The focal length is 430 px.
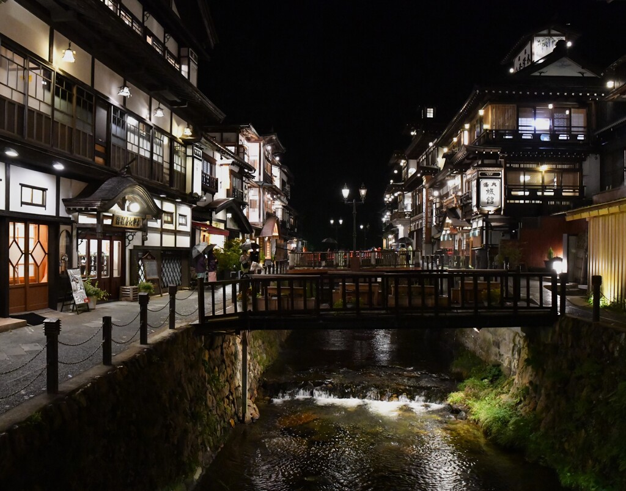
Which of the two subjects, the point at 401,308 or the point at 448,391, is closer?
the point at 401,308

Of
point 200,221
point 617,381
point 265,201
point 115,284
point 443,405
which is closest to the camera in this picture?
point 617,381

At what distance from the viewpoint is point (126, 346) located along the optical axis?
9.88 m

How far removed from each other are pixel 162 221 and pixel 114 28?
940 cm

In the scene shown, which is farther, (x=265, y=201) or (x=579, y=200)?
(x=265, y=201)

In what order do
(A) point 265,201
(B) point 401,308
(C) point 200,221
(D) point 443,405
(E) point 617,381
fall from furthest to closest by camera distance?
1. (A) point 265,201
2. (C) point 200,221
3. (D) point 443,405
4. (B) point 401,308
5. (E) point 617,381

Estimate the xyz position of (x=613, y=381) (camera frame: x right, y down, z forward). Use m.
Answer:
(6.48, 2.94, 9.23)

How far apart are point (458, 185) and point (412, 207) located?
67.9 feet

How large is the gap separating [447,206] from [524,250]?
1284 cm

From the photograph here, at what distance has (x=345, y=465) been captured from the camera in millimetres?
11203

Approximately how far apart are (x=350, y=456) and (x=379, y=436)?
1.49 meters

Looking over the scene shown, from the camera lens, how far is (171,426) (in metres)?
9.07

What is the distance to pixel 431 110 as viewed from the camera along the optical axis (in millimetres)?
58344

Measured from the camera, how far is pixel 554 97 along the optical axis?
3088 centimetres

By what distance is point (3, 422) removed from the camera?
5.40 metres

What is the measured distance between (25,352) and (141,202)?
9441mm

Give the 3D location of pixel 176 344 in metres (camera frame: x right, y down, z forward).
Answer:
(-3.32, 2.42, 10.41)

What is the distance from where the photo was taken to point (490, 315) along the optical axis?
1225 cm

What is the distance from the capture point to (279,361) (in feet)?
66.2

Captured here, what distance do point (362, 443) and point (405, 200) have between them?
2053 inches

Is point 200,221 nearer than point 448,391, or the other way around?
point 448,391

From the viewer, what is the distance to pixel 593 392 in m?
9.75

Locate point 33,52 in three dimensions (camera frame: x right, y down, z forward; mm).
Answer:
(-8442, -5840, 12922)
